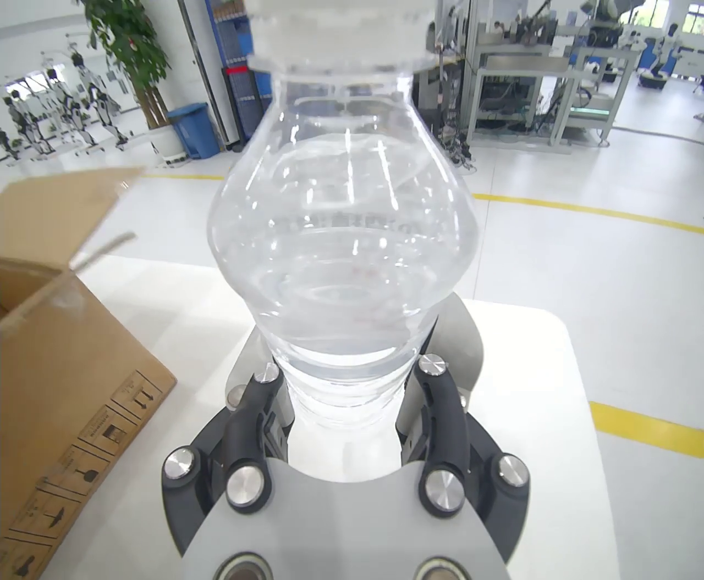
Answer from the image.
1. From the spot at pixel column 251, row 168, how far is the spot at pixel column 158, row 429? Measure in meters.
0.313 meters
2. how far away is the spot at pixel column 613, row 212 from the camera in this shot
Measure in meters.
1.642 meters
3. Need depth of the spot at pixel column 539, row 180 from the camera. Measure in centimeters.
203.0 centimeters
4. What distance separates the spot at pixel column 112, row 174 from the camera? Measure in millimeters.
261 millimeters
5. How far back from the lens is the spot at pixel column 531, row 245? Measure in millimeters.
1476 millimeters
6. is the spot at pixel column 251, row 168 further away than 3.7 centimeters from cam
yes
